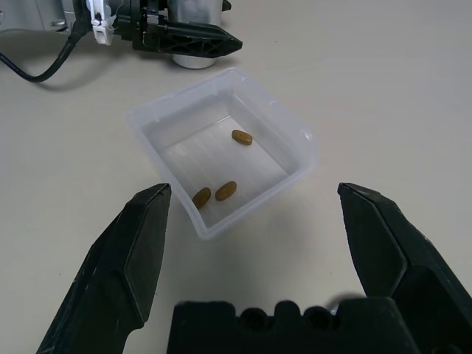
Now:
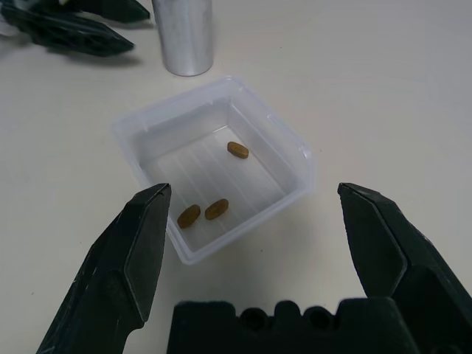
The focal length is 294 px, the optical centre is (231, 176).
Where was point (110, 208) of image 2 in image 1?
[128, 194]
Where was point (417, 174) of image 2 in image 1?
[411, 152]
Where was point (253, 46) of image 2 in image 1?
[253, 38]
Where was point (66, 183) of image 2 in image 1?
[86, 173]
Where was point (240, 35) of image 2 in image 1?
[240, 28]
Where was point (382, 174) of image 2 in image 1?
[378, 153]
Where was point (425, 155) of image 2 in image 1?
[419, 135]
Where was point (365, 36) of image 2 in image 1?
[361, 24]
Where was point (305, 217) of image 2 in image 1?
[307, 195]
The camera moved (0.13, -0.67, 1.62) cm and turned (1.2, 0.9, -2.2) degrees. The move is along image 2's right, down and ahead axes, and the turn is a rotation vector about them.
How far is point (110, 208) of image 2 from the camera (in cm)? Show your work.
In image 1: (128, 194)
Lens distortion: small
Corrected for the turn = (128, 194) rotated by (-1.2, -0.9, 2.2) degrees = (122, 196)
Parallax in x = 122 − 110 = 12 px
Pixels from centre = 122 − 231 = -109 px
Depth = (focal length × move right − pixels from centre × move ahead) / parallax = (294 × 0.13 − (-109) × 1.62) / 12 = (38.22 − (-176.58)) / 12 = 214.8 / 12 = 17.9 cm
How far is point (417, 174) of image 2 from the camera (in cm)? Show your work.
In image 1: (411, 152)
Lens distortion: small
Corrected for the turn = (411, 152) rotated by (-1.2, -0.9, 2.2) degrees = (405, 165)
Parallax in x = 405 − 417 = -12 px
Pixels from centre = 405 − 231 = 174 px
Depth = (focal length × move right − pixels from centre × move ahead) / parallax = (294 × 0.13 − 174 × 1.62) / (-12) = (38.22 − 281.88) / (-12) = -243.66 / (-12) = 20.3 cm
